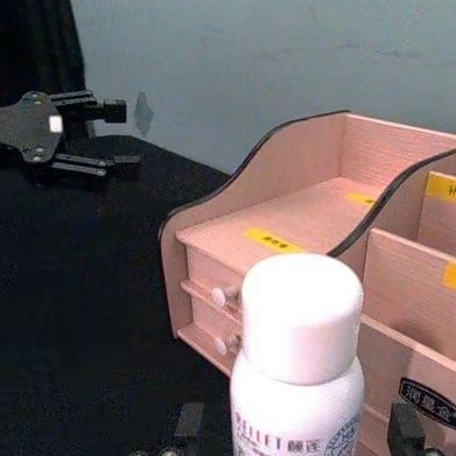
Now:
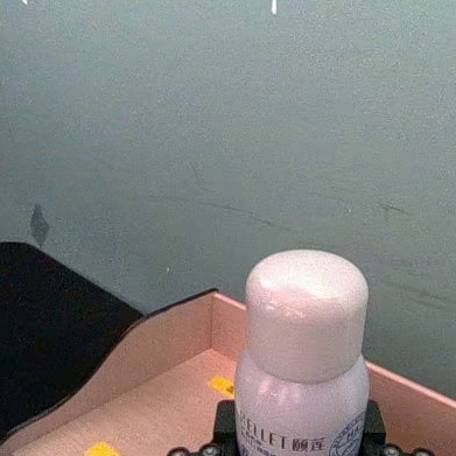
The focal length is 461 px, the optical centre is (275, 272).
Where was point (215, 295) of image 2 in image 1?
[347, 115]
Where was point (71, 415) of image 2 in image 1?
[223, 210]
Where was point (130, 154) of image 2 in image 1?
[239, 11]
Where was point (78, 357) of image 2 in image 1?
hidden
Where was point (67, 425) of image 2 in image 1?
[220, 217]
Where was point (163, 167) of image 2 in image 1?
[277, 16]
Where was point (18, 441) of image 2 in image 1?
[179, 222]
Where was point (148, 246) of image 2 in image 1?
[258, 110]
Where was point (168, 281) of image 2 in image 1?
hidden
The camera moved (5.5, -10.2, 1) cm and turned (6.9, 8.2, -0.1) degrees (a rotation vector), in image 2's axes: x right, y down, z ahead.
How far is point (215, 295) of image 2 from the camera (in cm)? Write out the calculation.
In image 1: (347, 115)
Lens distortion: small
With the camera's turn undone = (347, 115) rotated by (-6.9, -8.2, 0.1) degrees = (279, 176)
Parallax in y = 176 - 295 = -119 px
Pixels from centre = 176 - 272 = -96 px
Depth = (focal length * move down - pixels from centre * move ahead) / parallax = (461 * (-10.2) - (-96) * 1) / (-119) = (-4702.2 - (-96)) / (-119) = -4606.2 / (-119) = 38.7 cm
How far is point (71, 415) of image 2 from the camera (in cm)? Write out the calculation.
In image 1: (223, 210)
Lens distortion: small
With the camera's turn undone = (223, 210) rotated by (-6.9, -8.2, 0.1) degrees = (155, 265)
Parallax in y = 265 - 415 = -150 px
Pixels from centre = 265 - 272 = -7 px
Depth = (focal length * move down - pixels from centre * move ahead) / parallax = (461 * (-10.2) - (-7) * 1) / (-150) = (-4702.2 - (-7)) / (-150) = -4695.2 / (-150) = 31.3 cm
